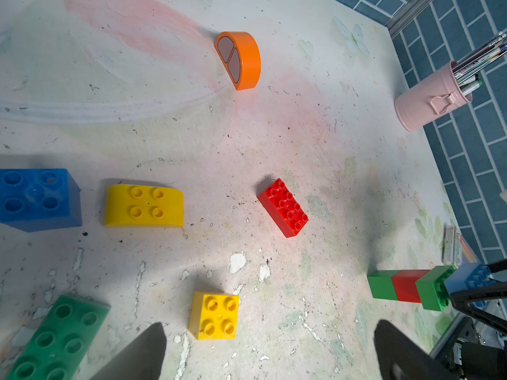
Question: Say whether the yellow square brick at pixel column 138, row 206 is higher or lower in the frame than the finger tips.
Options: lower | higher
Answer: higher

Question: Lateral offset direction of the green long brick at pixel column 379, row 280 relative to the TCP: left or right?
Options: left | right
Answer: right

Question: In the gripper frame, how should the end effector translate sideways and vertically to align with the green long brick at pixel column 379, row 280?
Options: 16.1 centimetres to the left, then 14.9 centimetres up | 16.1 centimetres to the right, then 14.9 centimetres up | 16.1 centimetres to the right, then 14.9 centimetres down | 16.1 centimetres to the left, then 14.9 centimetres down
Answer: 16.1 centimetres to the right, then 14.9 centimetres down

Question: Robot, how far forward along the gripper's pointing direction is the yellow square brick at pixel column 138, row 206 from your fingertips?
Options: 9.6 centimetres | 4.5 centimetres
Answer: 9.6 centimetres

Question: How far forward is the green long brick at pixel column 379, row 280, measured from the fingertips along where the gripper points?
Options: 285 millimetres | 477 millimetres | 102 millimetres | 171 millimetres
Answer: 171 millimetres

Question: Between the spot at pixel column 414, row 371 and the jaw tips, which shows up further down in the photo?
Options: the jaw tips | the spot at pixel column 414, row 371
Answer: the spot at pixel column 414, row 371

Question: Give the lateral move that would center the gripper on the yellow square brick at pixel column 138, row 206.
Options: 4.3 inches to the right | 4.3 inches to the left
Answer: 4.3 inches to the left

